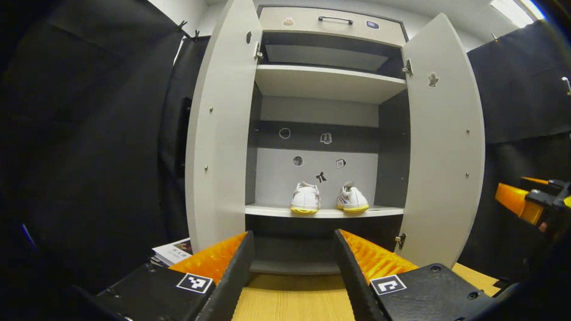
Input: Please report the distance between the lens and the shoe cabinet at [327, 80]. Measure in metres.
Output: ~0.553 meters
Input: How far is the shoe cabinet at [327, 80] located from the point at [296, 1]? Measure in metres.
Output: ~1.637 meters
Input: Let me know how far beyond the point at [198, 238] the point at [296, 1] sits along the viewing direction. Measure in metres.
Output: ~1.048 meters
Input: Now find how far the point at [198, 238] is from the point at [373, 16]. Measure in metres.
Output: ~0.861 meters
